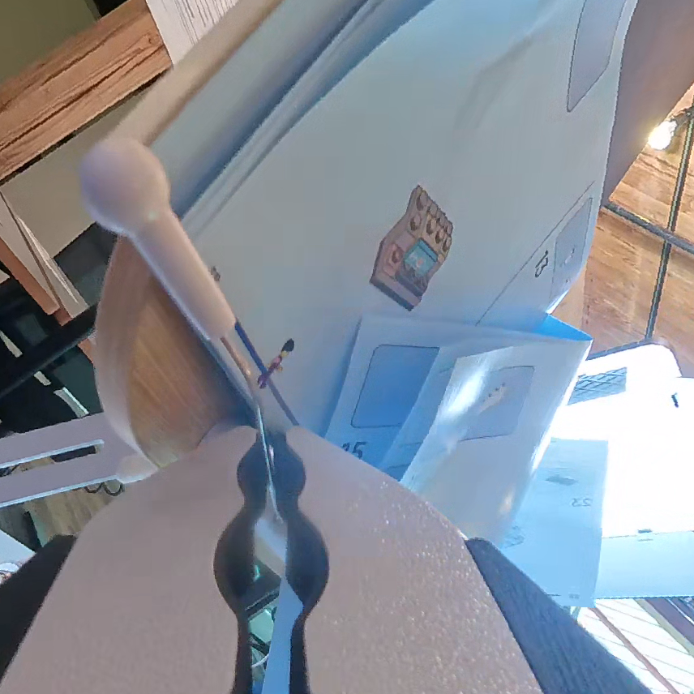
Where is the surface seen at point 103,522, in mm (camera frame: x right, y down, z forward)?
(-37, 27, 92)

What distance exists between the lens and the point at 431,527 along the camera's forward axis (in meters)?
0.096

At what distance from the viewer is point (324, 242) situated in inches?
4.93

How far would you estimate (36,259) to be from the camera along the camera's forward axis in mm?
1705

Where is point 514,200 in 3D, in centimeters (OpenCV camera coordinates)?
(3.8, -3.2, 17.1)

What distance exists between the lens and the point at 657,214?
154.44 inches

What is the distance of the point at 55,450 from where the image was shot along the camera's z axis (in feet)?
0.594

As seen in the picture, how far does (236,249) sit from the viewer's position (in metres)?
0.109

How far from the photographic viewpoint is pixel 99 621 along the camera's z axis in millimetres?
73

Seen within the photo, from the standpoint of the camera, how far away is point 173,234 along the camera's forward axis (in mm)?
90

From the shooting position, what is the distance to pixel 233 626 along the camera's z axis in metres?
0.074
